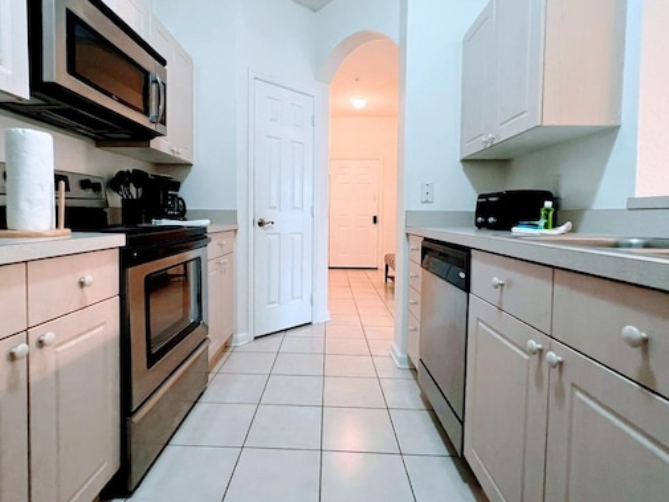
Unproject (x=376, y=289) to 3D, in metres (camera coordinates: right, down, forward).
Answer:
(0.55, 0.50, 5.00)

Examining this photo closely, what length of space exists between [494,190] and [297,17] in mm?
2143

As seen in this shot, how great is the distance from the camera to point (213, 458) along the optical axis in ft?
4.90

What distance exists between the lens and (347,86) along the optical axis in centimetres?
491

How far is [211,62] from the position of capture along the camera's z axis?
2605mm

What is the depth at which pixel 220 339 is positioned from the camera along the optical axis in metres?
2.41

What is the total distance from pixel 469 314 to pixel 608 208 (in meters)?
0.77

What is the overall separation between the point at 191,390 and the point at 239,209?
1.35m

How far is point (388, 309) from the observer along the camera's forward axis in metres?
3.97

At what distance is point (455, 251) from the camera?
4.93 ft

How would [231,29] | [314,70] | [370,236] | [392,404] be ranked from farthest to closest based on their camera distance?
[370,236] > [314,70] > [231,29] > [392,404]

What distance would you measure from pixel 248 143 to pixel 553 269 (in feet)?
7.71

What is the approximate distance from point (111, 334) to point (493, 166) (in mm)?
2317

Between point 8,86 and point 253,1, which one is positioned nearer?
point 8,86

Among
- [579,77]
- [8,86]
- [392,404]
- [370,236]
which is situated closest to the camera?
[8,86]

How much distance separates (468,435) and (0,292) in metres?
1.45

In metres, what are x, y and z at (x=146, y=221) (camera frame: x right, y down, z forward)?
(-1.12, -0.18, 2.10)

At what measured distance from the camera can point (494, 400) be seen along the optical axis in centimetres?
116

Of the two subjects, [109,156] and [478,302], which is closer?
[478,302]

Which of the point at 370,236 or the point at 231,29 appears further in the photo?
the point at 370,236

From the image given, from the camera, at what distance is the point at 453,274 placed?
1507 millimetres

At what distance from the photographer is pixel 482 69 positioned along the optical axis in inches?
77.5

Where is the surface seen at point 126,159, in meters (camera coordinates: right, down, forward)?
(-1.40, -0.62, 2.36)
